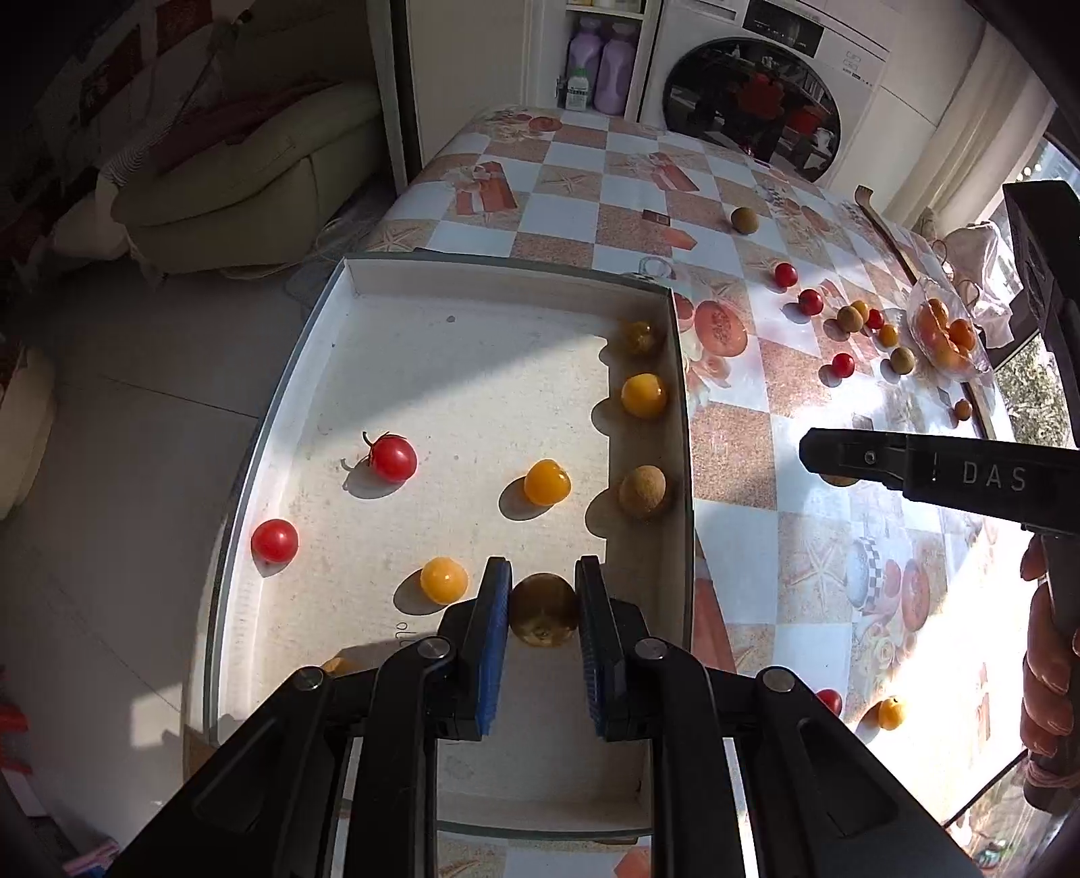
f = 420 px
To crop away whatever lies beyond the glossy yellow tomato located at (x=545, y=483), on the side opposite the red cherry tomato located at (x=275, y=541), which edge of the image would you trim, left or right?
A. right
B. left
=> A
In standard pixel coordinates, does the glossy yellow tomato located at (x=545, y=483) have a smaller x-coordinate than the red cherry tomato located at (x=275, y=541)?
A. no
B. yes
=> A
